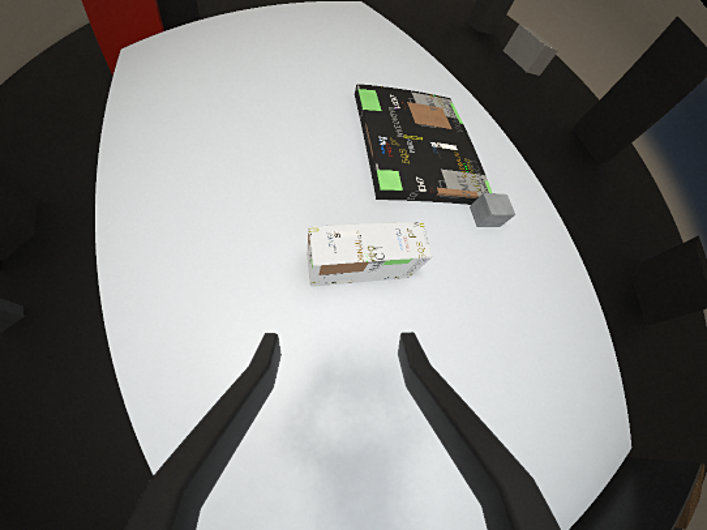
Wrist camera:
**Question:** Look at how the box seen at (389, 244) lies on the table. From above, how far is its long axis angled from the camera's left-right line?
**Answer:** ~9°

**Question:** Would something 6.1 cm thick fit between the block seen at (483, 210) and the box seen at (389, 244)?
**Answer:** Yes

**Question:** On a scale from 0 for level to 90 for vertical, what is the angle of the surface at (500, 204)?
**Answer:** ~0°

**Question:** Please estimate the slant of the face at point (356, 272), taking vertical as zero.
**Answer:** ~0°

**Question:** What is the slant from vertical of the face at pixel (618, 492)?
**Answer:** ~0°

